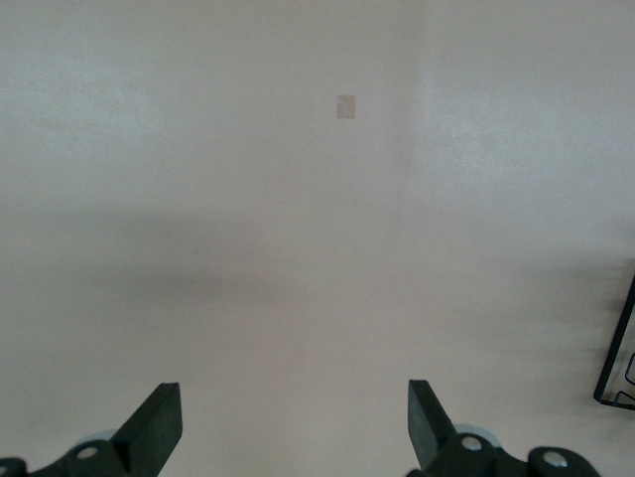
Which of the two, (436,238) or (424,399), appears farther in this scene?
(436,238)

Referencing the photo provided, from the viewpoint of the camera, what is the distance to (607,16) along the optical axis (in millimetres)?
485

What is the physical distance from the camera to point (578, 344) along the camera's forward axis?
56.9 cm

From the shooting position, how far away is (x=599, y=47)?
0.491 meters

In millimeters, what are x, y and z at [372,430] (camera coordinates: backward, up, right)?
(-593, -291, 81)

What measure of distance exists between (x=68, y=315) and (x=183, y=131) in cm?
31.6

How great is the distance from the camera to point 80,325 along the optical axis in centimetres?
55.7

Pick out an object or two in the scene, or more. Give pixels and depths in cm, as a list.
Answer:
- holder (617, 363): 58.0 cm

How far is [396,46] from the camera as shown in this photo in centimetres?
48.9

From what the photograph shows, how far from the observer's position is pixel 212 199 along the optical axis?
0.525 meters

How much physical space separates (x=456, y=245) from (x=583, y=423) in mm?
358

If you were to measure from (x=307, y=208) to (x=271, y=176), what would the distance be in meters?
0.064

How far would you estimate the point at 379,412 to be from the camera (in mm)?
587

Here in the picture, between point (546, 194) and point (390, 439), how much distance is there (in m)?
0.431

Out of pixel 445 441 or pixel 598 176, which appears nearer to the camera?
pixel 445 441

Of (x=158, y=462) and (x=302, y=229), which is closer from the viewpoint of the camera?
(x=158, y=462)

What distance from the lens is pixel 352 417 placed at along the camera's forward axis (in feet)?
1.932

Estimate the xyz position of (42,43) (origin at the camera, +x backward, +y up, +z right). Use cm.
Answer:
(-48.6, 25.3, -35.4)
